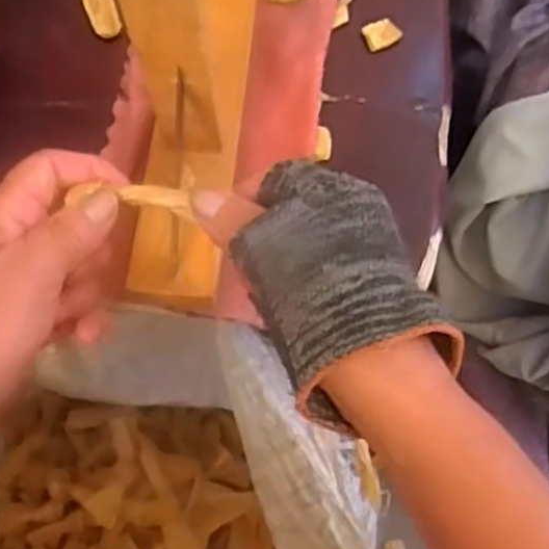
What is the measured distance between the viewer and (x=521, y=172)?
54.1cm

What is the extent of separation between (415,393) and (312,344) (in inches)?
1.62

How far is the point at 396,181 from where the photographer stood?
1.388ft

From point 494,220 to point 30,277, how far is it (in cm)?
37.2

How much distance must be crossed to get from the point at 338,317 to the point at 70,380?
301 mm

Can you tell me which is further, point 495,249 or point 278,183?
point 495,249

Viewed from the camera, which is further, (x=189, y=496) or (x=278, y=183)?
(x=189, y=496)

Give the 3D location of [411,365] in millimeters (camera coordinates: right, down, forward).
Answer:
(50, 33, 274)

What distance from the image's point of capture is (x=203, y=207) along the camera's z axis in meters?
0.317

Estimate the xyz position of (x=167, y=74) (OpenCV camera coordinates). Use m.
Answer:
(-0.048, -0.090, 0.343)

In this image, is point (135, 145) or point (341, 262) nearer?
point (341, 262)

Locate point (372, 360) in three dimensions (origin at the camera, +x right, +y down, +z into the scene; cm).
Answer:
(3.6, 3.1, 27.5)

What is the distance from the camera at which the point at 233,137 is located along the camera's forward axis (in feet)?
1.378

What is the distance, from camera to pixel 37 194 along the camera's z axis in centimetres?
32.7

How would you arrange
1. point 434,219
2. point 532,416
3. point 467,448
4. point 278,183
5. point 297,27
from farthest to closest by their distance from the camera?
point 532,416 > point 297,27 > point 434,219 > point 278,183 > point 467,448

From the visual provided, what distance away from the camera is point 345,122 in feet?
1.451

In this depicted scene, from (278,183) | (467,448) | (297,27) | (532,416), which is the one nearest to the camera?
(467,448)

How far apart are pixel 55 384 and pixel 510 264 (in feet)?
1.120

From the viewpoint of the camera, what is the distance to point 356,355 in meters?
0.276

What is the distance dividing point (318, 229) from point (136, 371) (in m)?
0.282

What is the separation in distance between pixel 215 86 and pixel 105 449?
28.6 cm

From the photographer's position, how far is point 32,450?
0.581 m

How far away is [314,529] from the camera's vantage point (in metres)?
0.422
